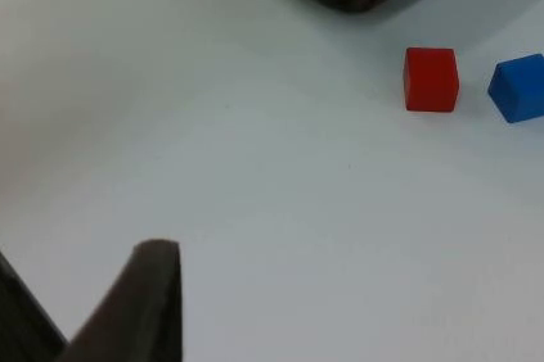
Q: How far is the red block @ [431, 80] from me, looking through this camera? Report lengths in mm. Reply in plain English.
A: It's 475 millimeters away.
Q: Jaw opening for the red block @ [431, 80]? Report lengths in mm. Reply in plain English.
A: Best guess: 31 millimeters.
